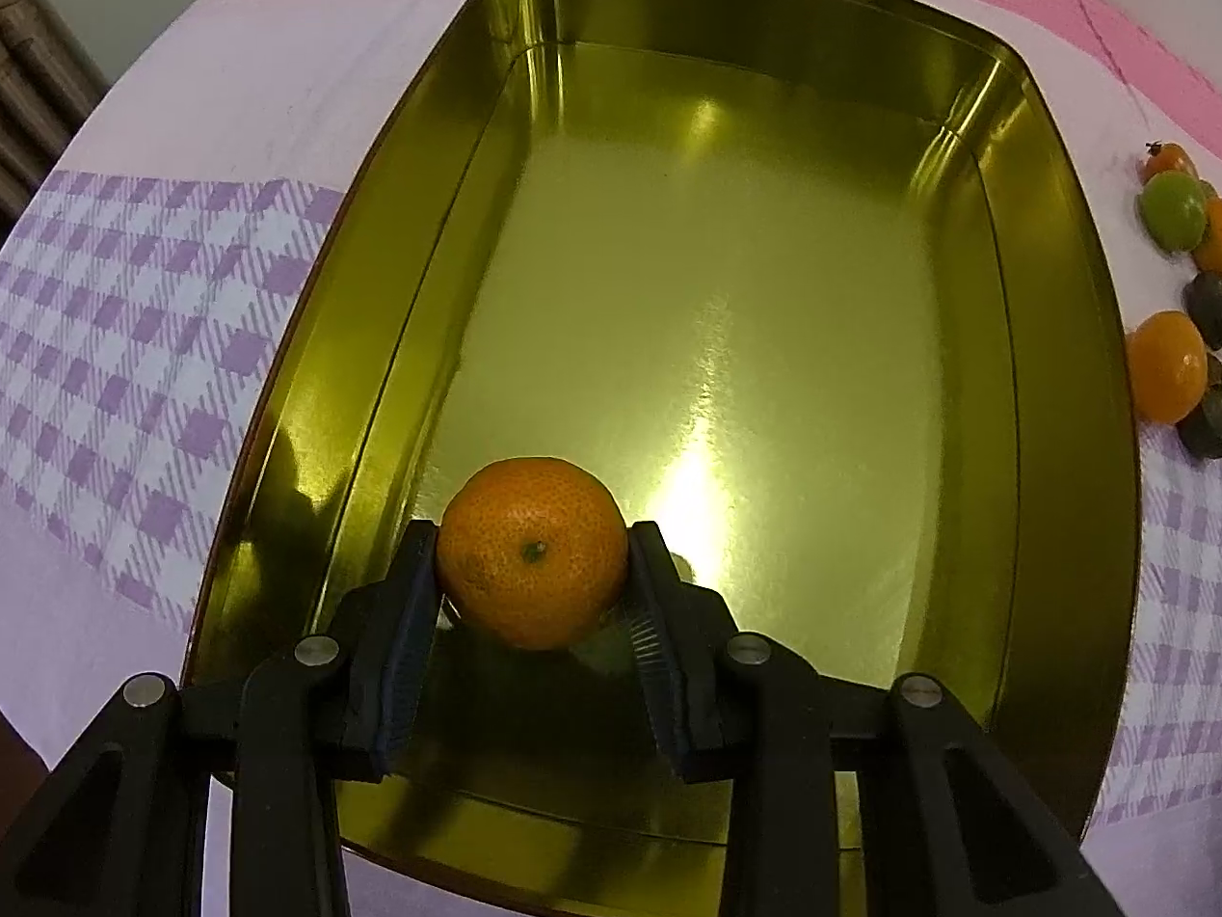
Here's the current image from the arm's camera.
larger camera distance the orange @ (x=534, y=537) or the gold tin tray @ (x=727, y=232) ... the gold tin tray
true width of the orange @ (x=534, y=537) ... 1.4 inches
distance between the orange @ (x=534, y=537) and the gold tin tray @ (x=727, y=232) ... 4.1 inches
